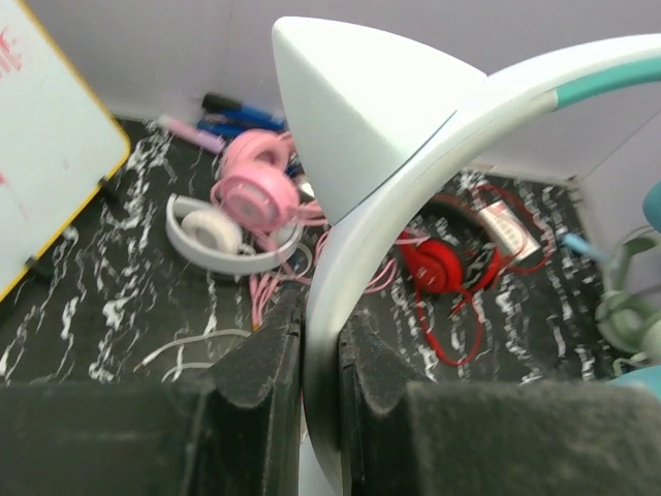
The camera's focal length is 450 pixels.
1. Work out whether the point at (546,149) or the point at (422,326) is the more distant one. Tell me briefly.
Probably the point at (546,149).
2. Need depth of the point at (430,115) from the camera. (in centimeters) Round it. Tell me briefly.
The camera is 10 centimetres from the point at (430,115).
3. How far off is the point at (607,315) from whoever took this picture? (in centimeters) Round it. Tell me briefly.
Approximately 77 centimetres.
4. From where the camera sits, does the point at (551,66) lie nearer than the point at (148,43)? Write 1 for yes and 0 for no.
1
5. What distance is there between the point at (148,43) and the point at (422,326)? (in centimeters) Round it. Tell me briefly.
60 centimetres
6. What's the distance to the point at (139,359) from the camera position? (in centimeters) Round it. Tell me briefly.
The depth is 56 centimetres.
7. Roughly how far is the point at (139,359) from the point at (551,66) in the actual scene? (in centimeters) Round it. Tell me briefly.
Roughly 58 centimetres.
